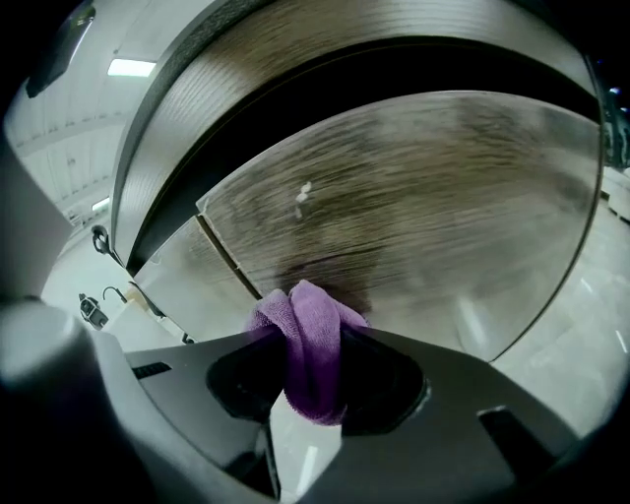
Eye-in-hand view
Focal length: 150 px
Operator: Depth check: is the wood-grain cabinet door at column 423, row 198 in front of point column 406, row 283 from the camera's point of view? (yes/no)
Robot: Yes.
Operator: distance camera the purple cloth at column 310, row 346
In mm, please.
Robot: 81 mm.
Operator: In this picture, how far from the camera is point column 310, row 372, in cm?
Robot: 8.0 cm.
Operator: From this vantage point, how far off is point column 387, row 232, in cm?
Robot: 7.0 cm.
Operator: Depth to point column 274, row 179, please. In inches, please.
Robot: 2.6 in.
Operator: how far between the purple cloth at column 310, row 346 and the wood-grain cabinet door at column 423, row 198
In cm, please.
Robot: 9.9 cm.
